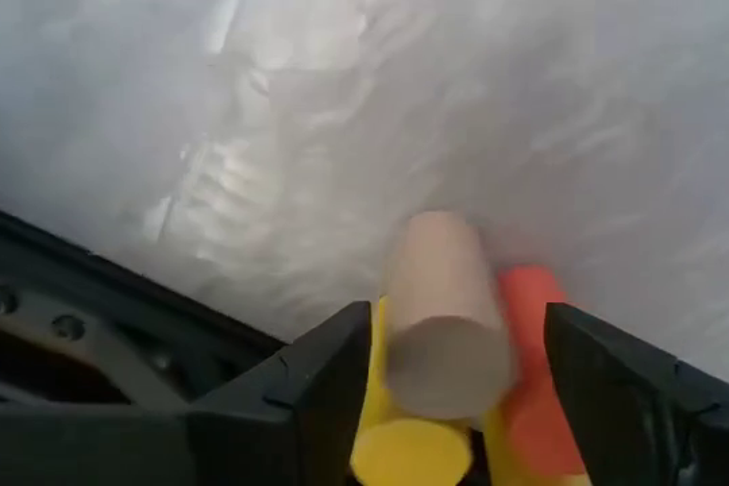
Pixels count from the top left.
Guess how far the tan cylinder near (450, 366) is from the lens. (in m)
0.098 m
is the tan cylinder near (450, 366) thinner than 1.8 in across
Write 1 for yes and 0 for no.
1
